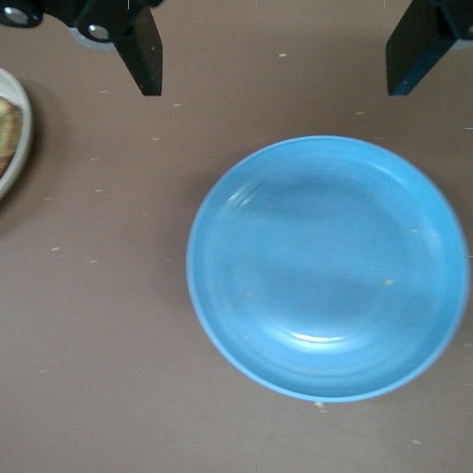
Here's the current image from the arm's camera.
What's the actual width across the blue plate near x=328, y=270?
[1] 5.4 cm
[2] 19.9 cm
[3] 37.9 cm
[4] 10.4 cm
2

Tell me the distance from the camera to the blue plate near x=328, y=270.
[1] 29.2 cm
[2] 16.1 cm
1

